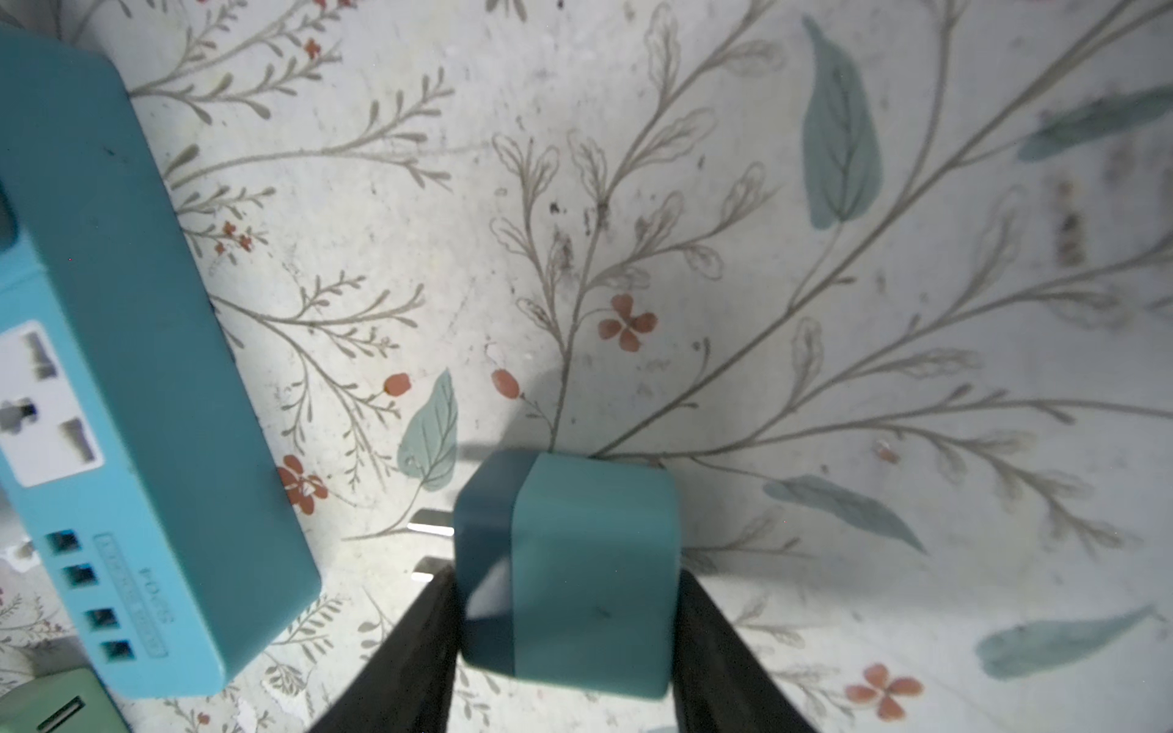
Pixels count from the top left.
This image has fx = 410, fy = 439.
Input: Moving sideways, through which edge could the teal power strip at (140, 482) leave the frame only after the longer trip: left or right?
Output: right
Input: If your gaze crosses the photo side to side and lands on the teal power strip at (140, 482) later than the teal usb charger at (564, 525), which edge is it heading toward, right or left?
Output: left
